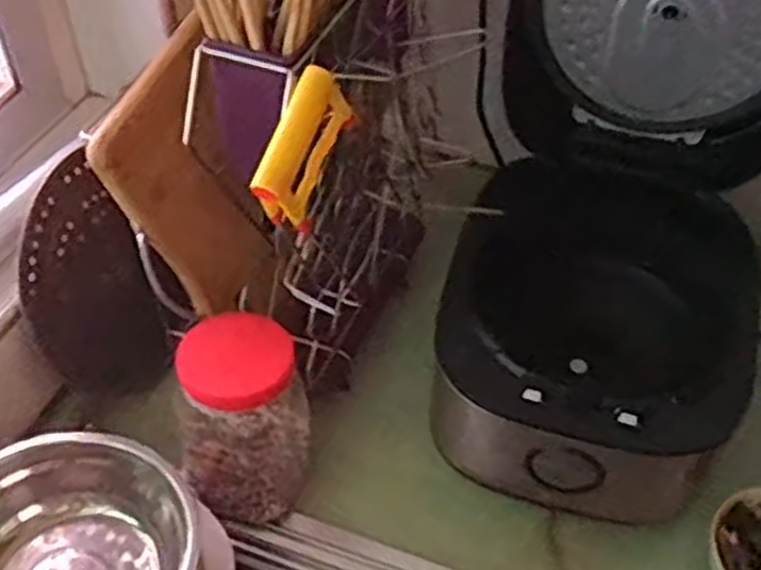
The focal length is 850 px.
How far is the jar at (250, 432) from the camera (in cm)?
70.2
